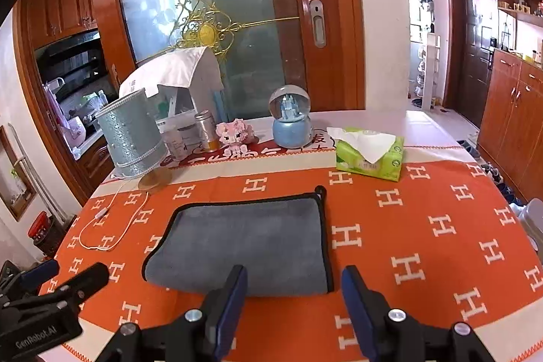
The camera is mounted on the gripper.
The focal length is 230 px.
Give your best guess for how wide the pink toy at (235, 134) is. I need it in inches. 3.4 in.
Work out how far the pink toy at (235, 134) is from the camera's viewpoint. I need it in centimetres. 54.8 cm.
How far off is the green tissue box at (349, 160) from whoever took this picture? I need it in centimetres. 44.1 cm.
